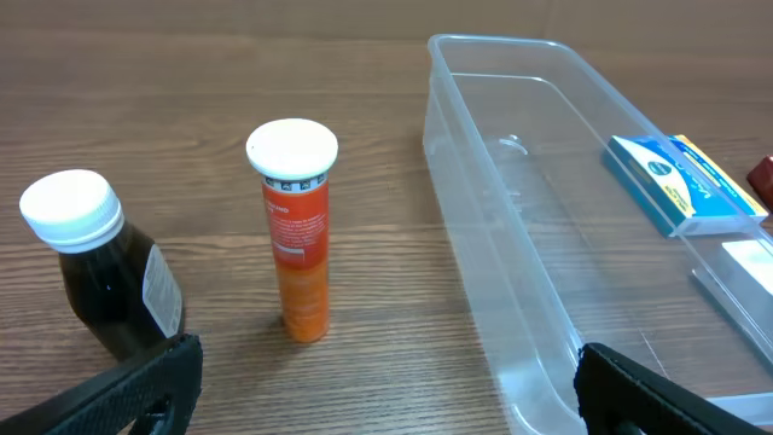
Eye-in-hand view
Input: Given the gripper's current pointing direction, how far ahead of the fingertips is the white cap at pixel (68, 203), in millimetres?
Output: 65 mm.
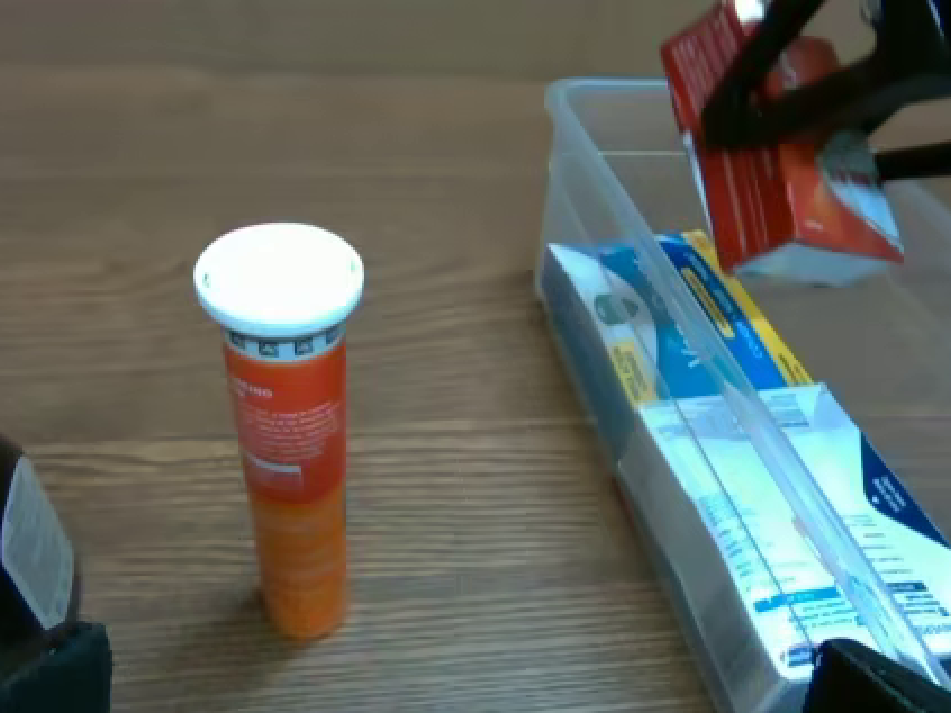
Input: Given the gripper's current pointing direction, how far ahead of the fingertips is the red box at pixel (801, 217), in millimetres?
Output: 158 mm.
